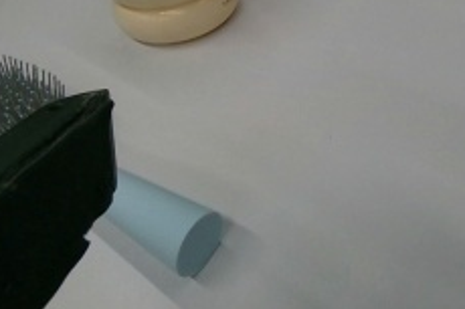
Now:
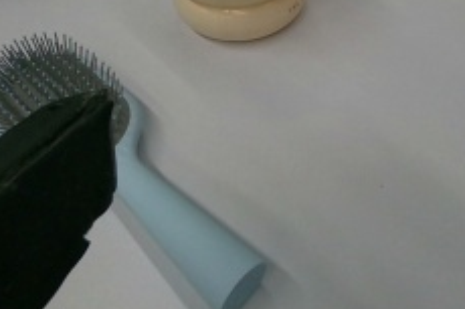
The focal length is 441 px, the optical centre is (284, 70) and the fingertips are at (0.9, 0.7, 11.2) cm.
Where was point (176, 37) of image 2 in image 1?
[118, 48]
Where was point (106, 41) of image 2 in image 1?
[48, 62]
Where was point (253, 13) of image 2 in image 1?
[189, 11]
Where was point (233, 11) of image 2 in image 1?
[169, 11]
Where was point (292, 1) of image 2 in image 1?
out of view
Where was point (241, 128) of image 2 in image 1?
[188, 113]
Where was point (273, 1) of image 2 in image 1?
out of view
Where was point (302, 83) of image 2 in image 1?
[245, 67]
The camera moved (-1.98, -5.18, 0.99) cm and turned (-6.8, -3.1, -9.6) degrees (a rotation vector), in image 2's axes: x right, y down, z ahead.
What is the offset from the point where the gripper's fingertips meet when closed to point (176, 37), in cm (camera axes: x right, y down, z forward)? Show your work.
Same point in image 1: (118, 48)
Lens distortion: small
With the camera's turn undone = (118, 48) rotated by (6.8, 3.1, 9.6) degrees = (152, -29)
Disparity in y = -29 - 37 = -66 px
Pixels from centre = -29 - 70 = -99 px
Depth = (focal length × move down - pixels from centre × move ahead) / disparity = (441 × (-5.18) - (-99) × 0.99) / (-66) = (-2284.38 - (-98.01)) / (-66) = -2186.37 / (-66) = 33.1 cm
Right of the camera = (x - centre x) × depth / focal length = (176 - 284) × 33.1 / 441 = -8.1 cm
Down from the camera = (y - centre y) × depth / focal length = (37 - 70) × 33.1 / 441 = -2.5 cm
Offset = (right, down, depth) - fingertips = (-8.1, -2.5, 33.1) - (0.9, 0.7, 11.2) = (-9.0, -3.2, 21.9) cm
If I closed now, would that point be between the fingertips? no
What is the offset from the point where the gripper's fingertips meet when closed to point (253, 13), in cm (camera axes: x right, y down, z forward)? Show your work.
Same point in image 1: (189, 11)
Lens distortion: small
With the camera's turn undone = (189, 11) rotated by (6.8, 3.1, 9.6) degrees = (227, -56)
Disparity in y = -56 - 13 = -69 px
Pixels from centre = -56 - 70 = -126 px
Depth = (focal length × move down - pixels from centre × move ahead) / disparity = (441 × (-5.18) - (-126) × 0.99) / (-69) = (-2284.38 - (-124.74)) / (-69) = -2159.64 / (-69) = 31.3 cm
Right of the camera = (x - centre x) × depth / focal length = (253 - 284) × 31.3 / 441 = -2.2 cm
Down from the camera = (y - centre y) × depth / focal length = (13 - 70) × 31.3 / 441 = -4.0 cm
Offset = (right, down, depth) - fingertips = (-2.2, -4.0, 31.3) - (0.9, 0.7, 11.2) = (-3.1, -4.7, 20.1) cm
If I closed now, would that point be between the fingertips? no
